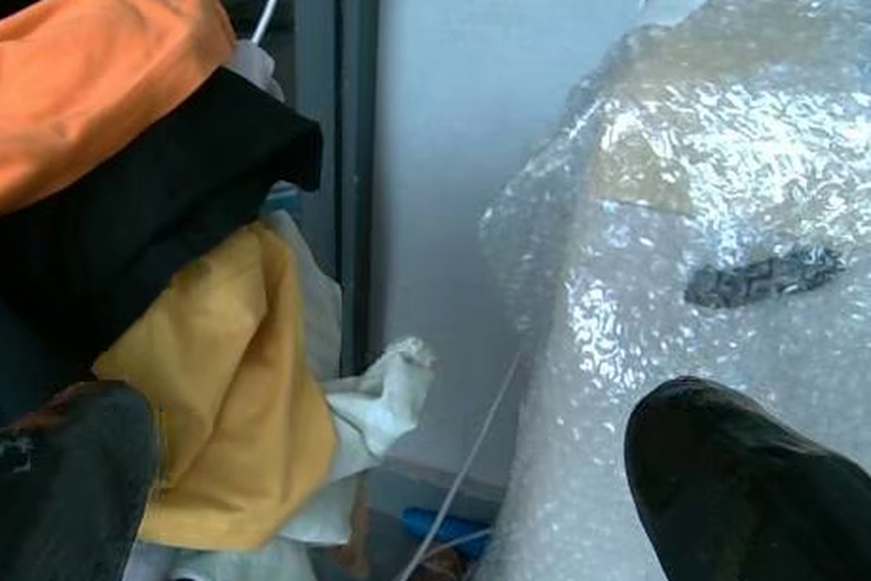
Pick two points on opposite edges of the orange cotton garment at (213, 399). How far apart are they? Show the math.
True size ≈ 13.4 cm
Edges: (183, 267), (248, 546)
Size in pixels = √((248 − 183)² + (546 − 267)²) = 286 px
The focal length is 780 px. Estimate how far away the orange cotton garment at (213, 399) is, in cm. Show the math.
Depth = focal length × true size ÷ size in pixels = 780 × 13.4 ÷ 286 = 36.5 cm
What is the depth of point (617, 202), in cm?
32.5
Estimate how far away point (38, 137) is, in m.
0.322
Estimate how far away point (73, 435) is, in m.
0.078
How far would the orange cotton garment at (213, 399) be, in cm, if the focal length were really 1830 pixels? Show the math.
Depth = focal length × true size ÷ size in pixels = 1830 × 13.4 ÷ 286 = 85.7 cm
